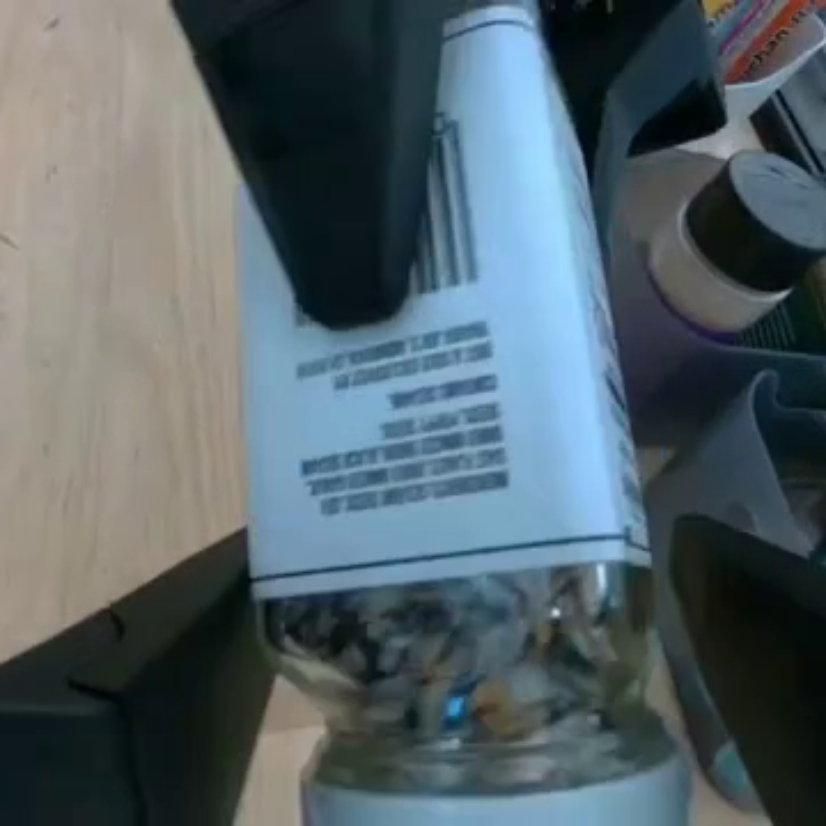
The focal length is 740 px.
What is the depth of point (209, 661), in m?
0.07
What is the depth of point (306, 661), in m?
0.08
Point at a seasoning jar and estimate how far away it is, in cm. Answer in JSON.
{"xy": [753, 230], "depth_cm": 22.8}
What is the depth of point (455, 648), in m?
0.07
